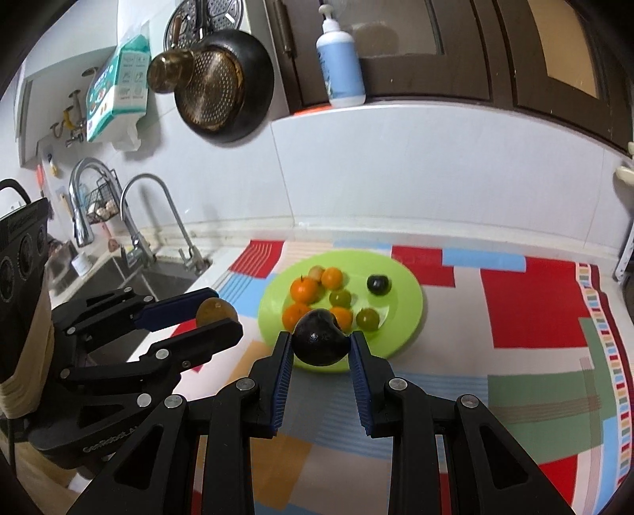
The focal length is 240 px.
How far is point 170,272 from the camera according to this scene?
545mm

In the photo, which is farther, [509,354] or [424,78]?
[424,78]

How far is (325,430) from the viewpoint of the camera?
0.201 m

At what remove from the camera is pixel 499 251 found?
12.79 inches

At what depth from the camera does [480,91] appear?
9.66 inches

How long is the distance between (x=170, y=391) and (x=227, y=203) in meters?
0.478

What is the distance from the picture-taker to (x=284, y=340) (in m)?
0.105

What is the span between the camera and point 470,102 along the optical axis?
0.264 m

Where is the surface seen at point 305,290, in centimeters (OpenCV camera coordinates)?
(-2.0, 2.4, 32.4)

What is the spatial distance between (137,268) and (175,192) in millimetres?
297

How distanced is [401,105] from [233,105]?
0.254 meters

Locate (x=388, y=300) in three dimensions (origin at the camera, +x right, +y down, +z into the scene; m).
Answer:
(0.091, 0.037, 0.315)

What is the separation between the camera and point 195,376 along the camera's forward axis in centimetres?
26.9

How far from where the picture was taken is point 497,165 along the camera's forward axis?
26.3 cm

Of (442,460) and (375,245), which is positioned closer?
(442,460)

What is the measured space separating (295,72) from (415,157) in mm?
268

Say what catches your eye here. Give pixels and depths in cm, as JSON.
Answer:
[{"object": "green plate", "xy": [400, 313], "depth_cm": 28.7}, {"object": "dark avocado", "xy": [320, 337], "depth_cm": 10.8}]

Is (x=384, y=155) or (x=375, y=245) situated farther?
(x=375, y=245)
